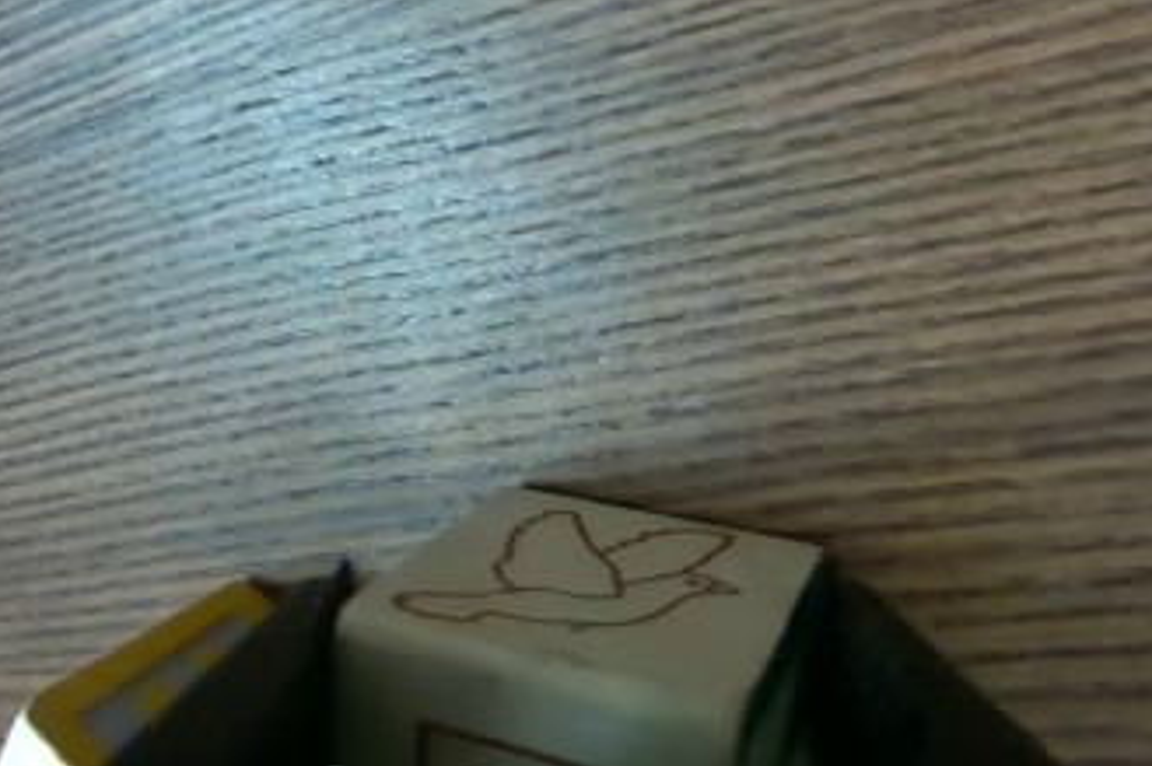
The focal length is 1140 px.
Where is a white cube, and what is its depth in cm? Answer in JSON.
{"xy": [565, 659], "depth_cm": 7.4}
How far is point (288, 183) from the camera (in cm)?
11.4
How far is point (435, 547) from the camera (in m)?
0.092
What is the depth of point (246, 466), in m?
0.121
